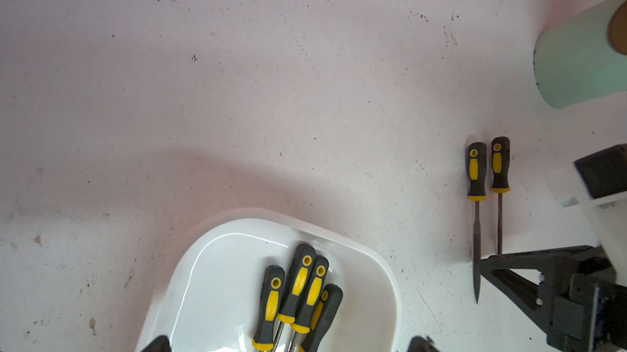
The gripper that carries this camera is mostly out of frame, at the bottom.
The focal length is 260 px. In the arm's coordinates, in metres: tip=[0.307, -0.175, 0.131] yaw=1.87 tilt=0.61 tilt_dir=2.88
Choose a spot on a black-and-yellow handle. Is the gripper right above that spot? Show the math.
Black-and-yellow handle: pixel (330, 299)
Spot straight below the gripper: (234, 278)
Gap right in the image ≈ 0.077 m
Gap up in the image ≈ -0.019 m
Image right, in the arm's axes = (cos(yaw), sin(yaw)) = (cos(1.87), sin(1.87)) = (-0.295, 0.956)
Image up, in the arm's axes = (-sin(yaw), cos(yaw)) = (-0.956, -0.295)
Move = gap right × image right + gap up × image up = 0.077 × (-0.295, 0.956) + (-0.019) × (-0.956, -0.295) = (-0.005, 0.079) m
Target = tip + move = (0.307, -0.175) + (-0.005, 0.079) = (0.302, -0.096) m
Length of the move = √((-0.005)² + 0.079²) = 0.079 m
Lined up (within 0.02 m)? 0.079 ≥ 0.02, so no
